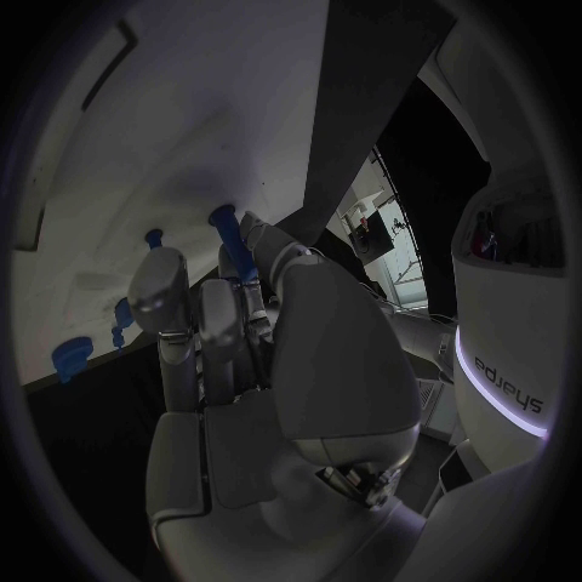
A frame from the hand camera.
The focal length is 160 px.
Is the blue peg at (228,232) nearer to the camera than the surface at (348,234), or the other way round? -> The blue peg at (228,232).
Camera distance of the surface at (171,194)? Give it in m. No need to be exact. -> ~0.07 meters.
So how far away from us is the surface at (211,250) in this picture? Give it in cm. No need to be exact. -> ~15 centimeters.
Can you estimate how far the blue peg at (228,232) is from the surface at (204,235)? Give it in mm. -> ~25 millimeters.
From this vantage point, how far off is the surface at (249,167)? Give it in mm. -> ~87 millimeters.
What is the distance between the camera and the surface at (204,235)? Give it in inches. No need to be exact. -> ~5 inches.
